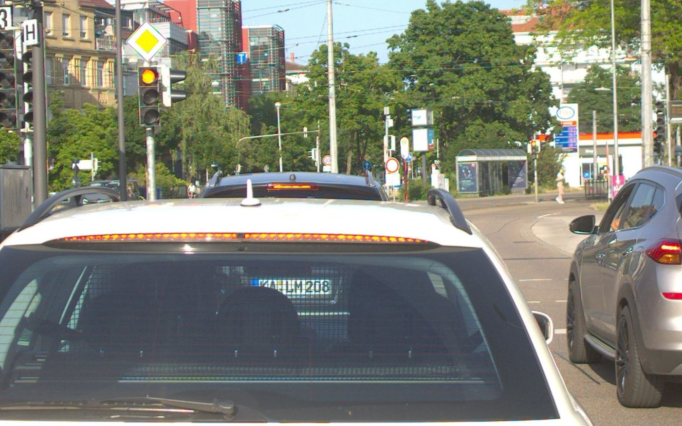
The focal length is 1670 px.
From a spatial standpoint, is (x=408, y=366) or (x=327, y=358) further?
(x=408, y=366)

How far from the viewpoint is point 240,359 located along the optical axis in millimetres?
3408

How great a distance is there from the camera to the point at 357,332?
11.7 ft

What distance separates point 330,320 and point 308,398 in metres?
0.25

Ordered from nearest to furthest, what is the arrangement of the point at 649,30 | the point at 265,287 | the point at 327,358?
the point at 327,358 → the point at 265,287 → the point at 649,30

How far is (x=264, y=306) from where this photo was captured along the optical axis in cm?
361

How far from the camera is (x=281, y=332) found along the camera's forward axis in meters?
3.45

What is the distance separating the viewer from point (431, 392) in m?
3.80

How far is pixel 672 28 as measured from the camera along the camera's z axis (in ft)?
223

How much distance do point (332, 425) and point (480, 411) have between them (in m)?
0.32

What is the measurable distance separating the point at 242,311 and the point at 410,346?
0.39 meters

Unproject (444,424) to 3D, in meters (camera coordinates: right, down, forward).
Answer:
(0.21, 0.42, 3.36)

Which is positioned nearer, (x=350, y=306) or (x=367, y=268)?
(x=350, y=306)

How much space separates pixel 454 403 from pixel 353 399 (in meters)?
0.48

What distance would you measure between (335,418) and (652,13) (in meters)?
69.2

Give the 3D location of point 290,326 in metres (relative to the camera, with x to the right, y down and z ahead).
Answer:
(-0.11, 0.24, 3.53)

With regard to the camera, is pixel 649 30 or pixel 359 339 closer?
pixel 359 339

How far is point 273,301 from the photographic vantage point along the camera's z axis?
145 inches

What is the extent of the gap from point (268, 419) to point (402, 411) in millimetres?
271

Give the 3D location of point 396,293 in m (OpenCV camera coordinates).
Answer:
(0.12, 0.17, 3.61)

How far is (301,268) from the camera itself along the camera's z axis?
3.71 metres

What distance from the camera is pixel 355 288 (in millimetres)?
3685

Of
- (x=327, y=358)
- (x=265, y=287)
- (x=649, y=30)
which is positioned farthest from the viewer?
(x=649, y=30)
